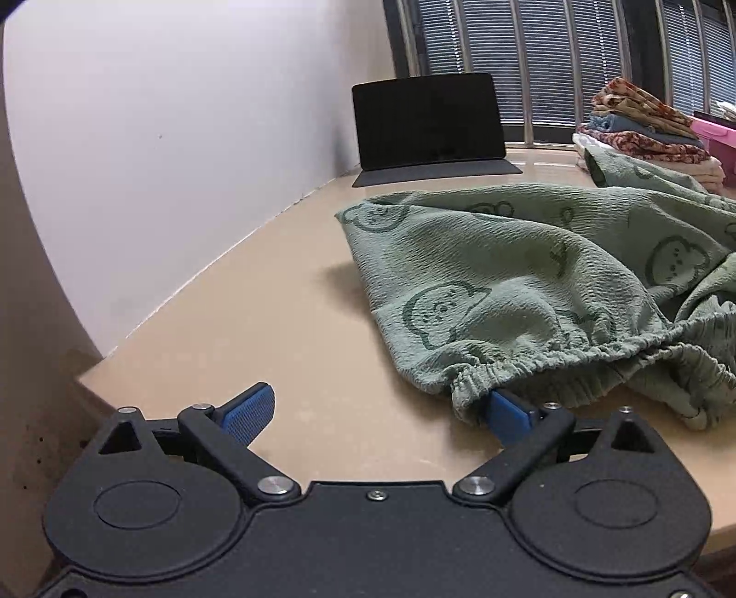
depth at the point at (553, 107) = 0.657 m
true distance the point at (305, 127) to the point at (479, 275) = 0.487 m
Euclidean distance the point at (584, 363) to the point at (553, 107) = 0.798 m
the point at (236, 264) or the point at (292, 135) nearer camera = the point at (236, 264)
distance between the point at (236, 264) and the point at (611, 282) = 0.361 m
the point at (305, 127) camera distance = 0.548 m
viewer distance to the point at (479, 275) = 0.206 m
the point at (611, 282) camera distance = 0.151 m
